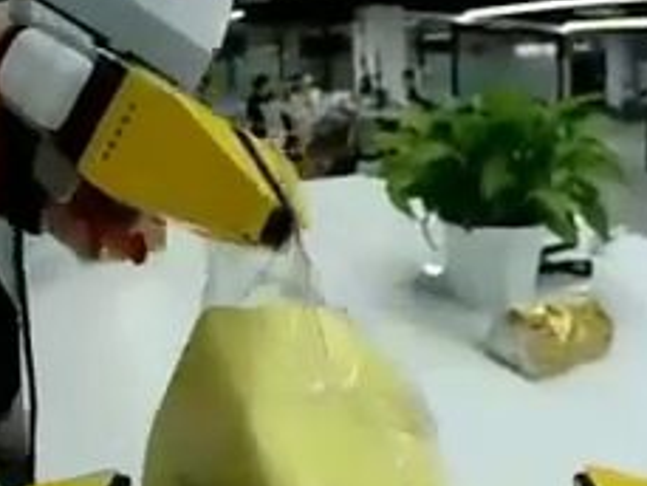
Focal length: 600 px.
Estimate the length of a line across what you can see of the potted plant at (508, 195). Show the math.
Real size: about 27.5 cm
Opposite edges: (476, 98), (536, 278)
Size in the image = sqrt((536 - 476)^2 + (278 - 98)^2) = 190 px
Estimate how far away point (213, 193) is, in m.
0.116
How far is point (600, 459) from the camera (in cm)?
48.4
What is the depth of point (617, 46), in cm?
506.8
